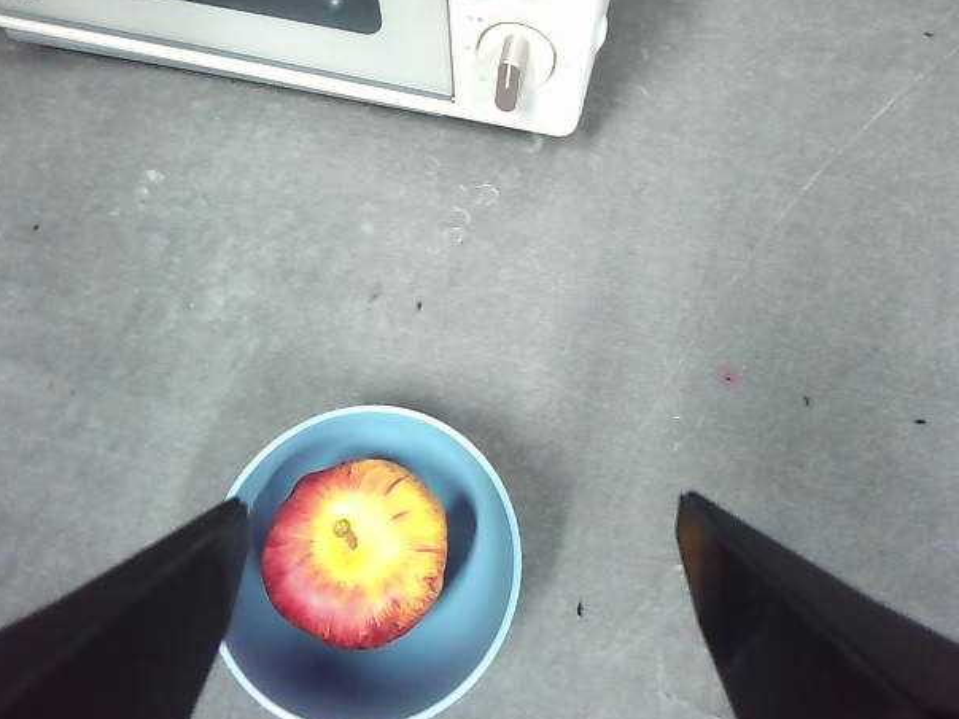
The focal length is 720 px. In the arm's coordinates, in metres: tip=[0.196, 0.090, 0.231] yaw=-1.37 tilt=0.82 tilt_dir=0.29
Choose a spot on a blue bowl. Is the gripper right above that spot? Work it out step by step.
Blue bowl: at (490, 595)
Spot straight below the gripper: (502, 608)
Error right in the picture ≈ -0.005 m
Error up in the picture ≈ 0.006 m
Picture right, in the arm's axes = (cos(yaw), sin(yaw)) = (cos(-1.37), sin(-1.37)) = (0.199, -0.980)
Picture up, in the arm's axes = (-sin(yaw), cos(yaw)) = (0.980, 0.199)
Move = error right × picture right + error up × picture up = -0.005 × (0.199, -0.980) + 0.006 × (0.980, 0.199) = (0.005, 0.006) m
Target = tip + move = (0.196, 0.090) + (0.005, 0.006) = (0.201, 0.096) m
Length of the move = √(0.005² + 0.006²) = 0.008 m
Lined up (within 0.02 m)? 0.008 < 0.02, so yes
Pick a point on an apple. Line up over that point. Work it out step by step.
Apple: at (357, 551)
Spot straight below the gripper: (502, 608)
Error right in the picture ≈ -0.053 m
Error up in the picture ≈ 0.019 m
Picture right, in the arm's axes = (cos(yaw), sin(yaw)) = (cos(-1.37), sin(-1.37)) = (0.199, -0.980)
Picture up, in the arm's axes = (-sin(yaw), cos(yaw)) = (0.980, 0.199)
Move = error right × picture right + error up × picture up = -0.053 × (0.199, -0.980) + 0.019 × (0.980, 0.199) = (0.008, 0.056) m
Target = tip + move = (0.196, 0.090) + (0.008, 0.056) = (0.204, 0.146) m
Length of the move = √(0.008² + 0.056²) = 0.057 m
Already lined up (within 0.02 m)? 0.057 ≥ 0.02, so no
